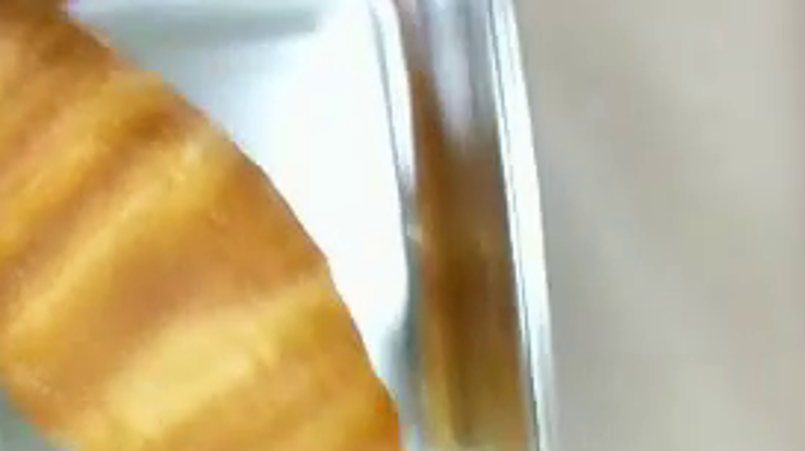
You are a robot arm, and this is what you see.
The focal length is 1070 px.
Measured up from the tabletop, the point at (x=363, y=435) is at 3.8 cm.
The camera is 23.6 cm above the tabletop.
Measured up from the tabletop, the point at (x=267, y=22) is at 0.0 cm.
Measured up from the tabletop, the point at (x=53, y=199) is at 3.9 cm.
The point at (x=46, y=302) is 4.1 cm above the tabletop.
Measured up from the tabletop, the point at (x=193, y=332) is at 4.4 cm.
